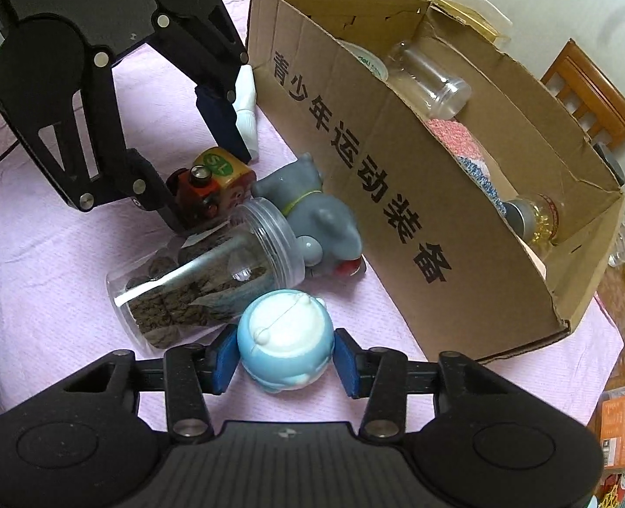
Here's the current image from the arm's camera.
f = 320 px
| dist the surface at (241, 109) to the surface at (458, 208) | 18 centimeters. |
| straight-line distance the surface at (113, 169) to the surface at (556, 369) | 34 centimeters. |
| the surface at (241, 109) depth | 23 centimeters. |
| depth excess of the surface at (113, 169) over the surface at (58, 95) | 3 centimeters. |
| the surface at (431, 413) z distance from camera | 18 centimeters. |
